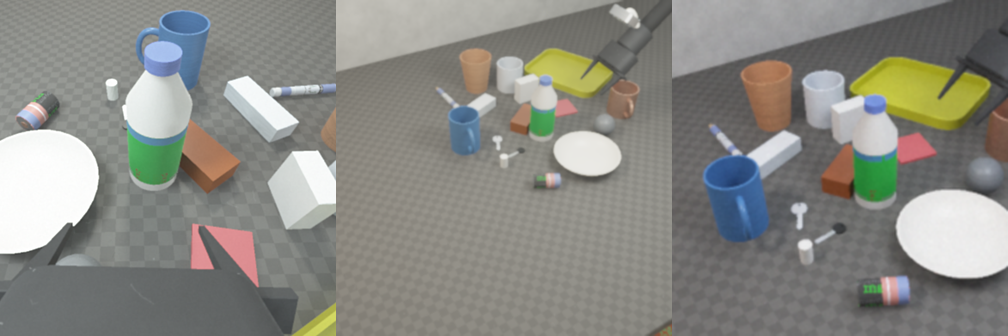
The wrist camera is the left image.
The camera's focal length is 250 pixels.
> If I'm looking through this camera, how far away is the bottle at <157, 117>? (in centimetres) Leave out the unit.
22.0
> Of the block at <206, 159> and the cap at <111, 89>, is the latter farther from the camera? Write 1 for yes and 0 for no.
1
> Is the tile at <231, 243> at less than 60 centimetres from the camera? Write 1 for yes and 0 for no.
1
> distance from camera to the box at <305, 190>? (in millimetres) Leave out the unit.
275
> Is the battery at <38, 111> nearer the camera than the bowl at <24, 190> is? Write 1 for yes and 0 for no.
0
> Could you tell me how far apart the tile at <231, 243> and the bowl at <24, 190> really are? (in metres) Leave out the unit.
0.254
